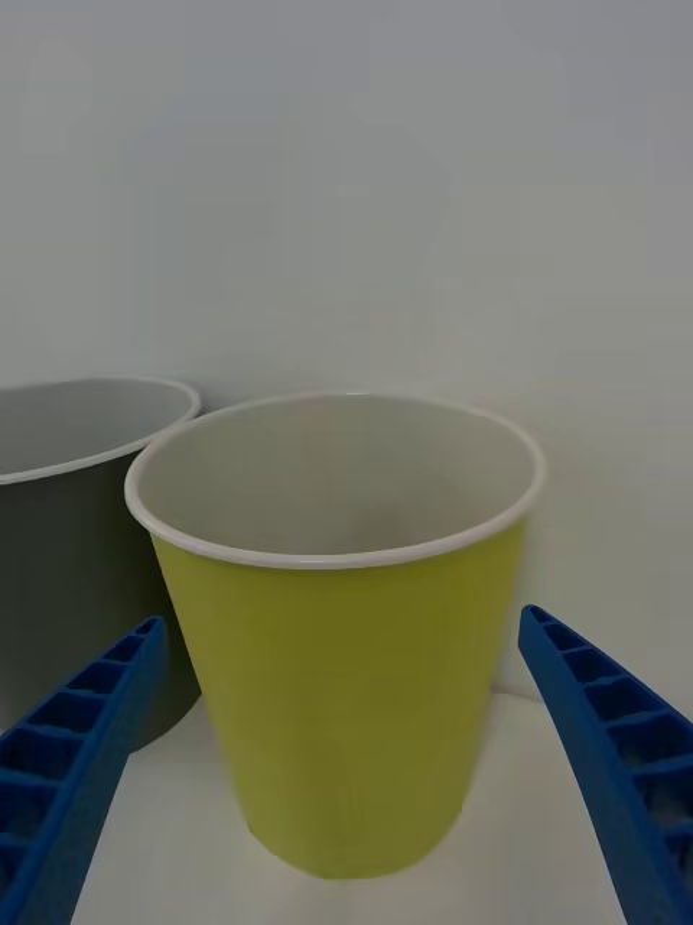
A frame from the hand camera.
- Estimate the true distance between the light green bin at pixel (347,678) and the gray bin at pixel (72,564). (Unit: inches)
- Around 6.8 in, point to point.
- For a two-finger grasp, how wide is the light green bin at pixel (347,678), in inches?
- Roughly 6.8 in.
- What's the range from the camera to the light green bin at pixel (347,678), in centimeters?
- 23.6 cm.
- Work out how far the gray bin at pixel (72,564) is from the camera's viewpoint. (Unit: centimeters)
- The depth is 31.4 cm.
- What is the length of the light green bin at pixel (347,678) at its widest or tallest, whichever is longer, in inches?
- Roughly 10.9 in.
